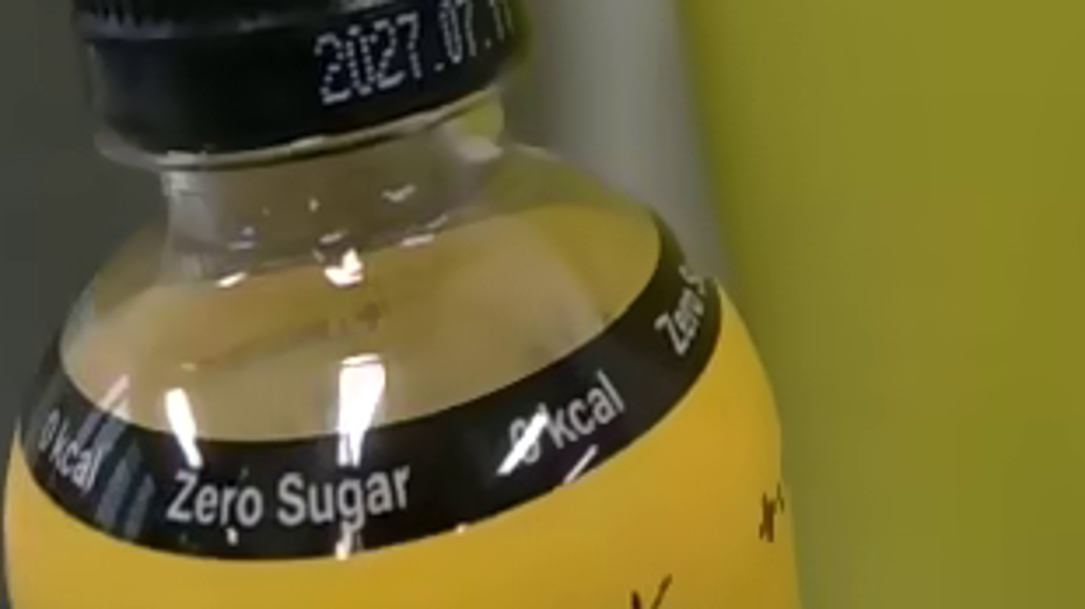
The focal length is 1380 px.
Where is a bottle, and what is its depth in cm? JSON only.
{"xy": [407, 596], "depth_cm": 8.7}
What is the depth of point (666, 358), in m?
0.099
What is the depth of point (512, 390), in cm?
9.2
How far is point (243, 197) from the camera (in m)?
0.093
